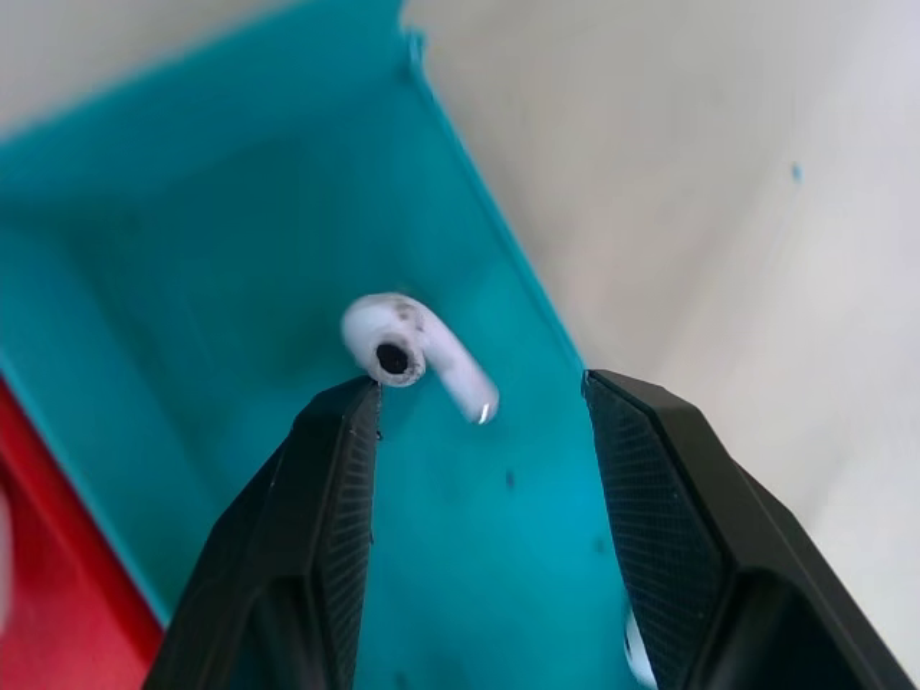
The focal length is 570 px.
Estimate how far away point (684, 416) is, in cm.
7.5
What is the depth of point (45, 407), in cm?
8.4
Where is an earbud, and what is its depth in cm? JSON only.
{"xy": [416, 354], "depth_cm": 10.4}
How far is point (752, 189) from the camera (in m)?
0.140
